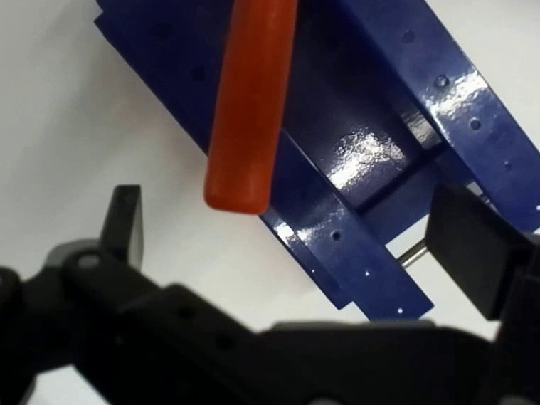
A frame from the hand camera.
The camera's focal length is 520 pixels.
(1) Which is the more distant of the spot at pixel 173,181 and the spot at pixel 152,301?
Solution: spot at pixel 173,181
(2) What's the z-distance of the spot at pixel 103,67 from the camera in centimetres? Number only.
Solution: 26.5
(3) Report the depth value at the spot at pixel 218,22. Use centimetres. Number only.
Solution: 24.9
(4) what depth is the spot at pixel 10,157 at
Use centimetres. Number only.
Solution: 27.2
(5) 60 cm: is the spot at pixel 248,221 farther than that from the camera?
Solution: No
(6) Can you estimate how far the spot at pixel 248,221 is from the spot at pixel 173,181 in centimetres? Number only.
Solution: 4.6
(7) Give me the direct distance from the spot at pixel 10,157 to the spot at pixel 152,301. Use centimetres. Number only.
Solution: 22.4
(8) What's the length of the vector from the spot at pixel 218,22 to the spot at pixel 393,202 in centimetres? Number only.
Solution: 12.2
